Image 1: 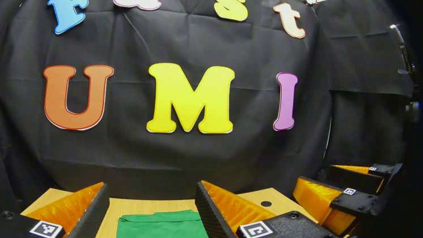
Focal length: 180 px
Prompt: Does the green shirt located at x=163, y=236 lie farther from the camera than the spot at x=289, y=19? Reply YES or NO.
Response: NO

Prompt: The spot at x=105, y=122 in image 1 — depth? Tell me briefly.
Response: Approximately 578 mm.

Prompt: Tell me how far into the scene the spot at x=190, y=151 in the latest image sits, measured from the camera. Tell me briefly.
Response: 679 mm.

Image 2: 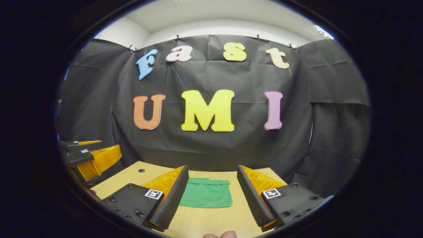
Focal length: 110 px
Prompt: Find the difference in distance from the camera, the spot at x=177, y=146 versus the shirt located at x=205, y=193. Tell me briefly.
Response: About 242 mm further away.

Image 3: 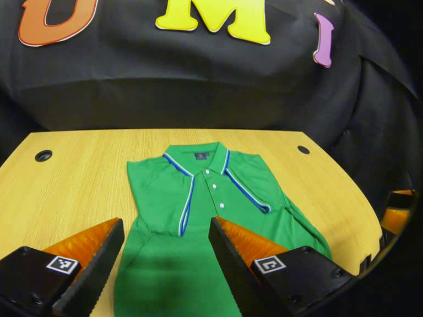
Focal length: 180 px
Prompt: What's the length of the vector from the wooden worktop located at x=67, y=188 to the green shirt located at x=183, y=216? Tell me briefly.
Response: Roughly 234 mm in a straight line.

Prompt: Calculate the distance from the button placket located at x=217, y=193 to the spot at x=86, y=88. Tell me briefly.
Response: About 443 mm.

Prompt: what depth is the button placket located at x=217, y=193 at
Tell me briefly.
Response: About 330 mm from the camera.

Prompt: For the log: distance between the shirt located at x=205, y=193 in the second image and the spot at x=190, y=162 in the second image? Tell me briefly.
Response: Approximately 296 mm.

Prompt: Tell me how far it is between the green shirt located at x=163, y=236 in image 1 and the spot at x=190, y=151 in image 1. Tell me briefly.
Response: ~367 mm

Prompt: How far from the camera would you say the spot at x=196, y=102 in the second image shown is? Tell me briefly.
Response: 674 mm.

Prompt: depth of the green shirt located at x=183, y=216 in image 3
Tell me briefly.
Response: Close to 268 mm.

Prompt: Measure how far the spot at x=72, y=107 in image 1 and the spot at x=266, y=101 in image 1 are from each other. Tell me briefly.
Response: ~810 mm

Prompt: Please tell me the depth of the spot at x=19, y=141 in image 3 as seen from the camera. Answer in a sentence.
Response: It's 336 mm away.

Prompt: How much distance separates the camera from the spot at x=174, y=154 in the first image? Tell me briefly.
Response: Around 661 mm.

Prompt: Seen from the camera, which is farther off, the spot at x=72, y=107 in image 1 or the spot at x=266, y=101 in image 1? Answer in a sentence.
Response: That would be the spot at x=266, y=101 in image 1.

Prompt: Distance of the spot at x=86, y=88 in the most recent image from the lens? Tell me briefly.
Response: 343 mm.

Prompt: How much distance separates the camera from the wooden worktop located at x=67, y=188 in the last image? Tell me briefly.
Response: About 252 mm.

